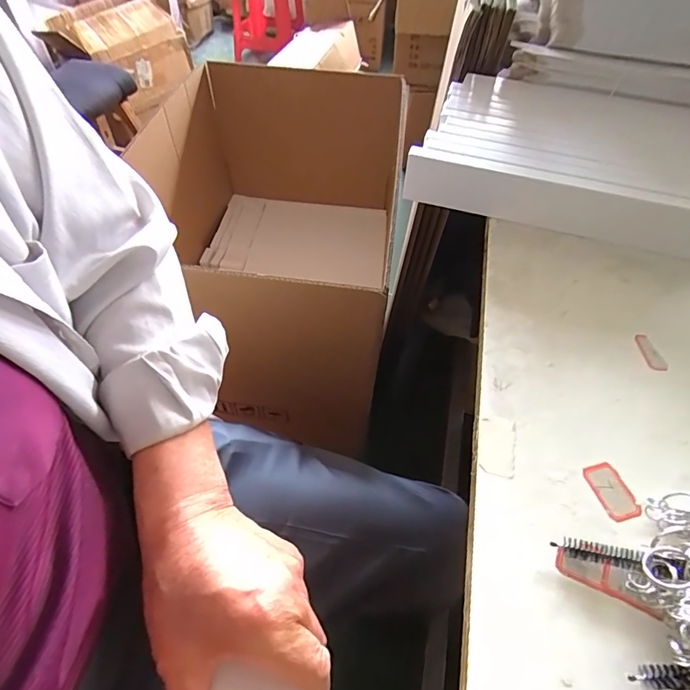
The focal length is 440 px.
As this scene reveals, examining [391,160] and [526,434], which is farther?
[391,160]

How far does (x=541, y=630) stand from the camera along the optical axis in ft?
0.793

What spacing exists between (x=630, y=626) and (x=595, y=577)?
1.04 inches

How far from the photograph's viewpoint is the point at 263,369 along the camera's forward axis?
2.108 feet

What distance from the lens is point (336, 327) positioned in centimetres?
56.5

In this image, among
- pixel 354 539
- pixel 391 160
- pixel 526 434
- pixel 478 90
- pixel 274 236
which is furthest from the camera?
pixel 274 236

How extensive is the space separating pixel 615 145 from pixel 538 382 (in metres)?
0.392

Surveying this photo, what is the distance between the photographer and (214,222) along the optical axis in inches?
45.05

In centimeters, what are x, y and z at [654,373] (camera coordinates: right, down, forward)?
(24.2, 2.2, 34.6)

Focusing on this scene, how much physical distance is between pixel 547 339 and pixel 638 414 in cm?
8.4

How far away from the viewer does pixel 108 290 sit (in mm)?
307

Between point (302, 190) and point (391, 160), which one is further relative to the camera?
point (302, 190)

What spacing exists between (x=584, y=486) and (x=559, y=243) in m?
0.259

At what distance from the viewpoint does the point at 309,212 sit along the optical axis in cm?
114.5

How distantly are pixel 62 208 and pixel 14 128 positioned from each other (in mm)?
45

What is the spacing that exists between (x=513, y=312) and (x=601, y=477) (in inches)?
5.91

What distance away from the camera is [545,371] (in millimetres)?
346

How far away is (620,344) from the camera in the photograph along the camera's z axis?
1.199 feet

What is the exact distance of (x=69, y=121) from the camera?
26.1 centimetres

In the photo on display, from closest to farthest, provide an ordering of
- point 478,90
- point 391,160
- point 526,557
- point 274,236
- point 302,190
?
point 526,557
point 478,90
point 391,160
point 302,190
point 274,236

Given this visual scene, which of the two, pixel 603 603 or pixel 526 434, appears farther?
pixel 526 434

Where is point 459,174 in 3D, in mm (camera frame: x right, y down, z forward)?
(114, -170, 442)

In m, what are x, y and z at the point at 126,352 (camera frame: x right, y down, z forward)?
(-0.146, 0.005, 0.298)
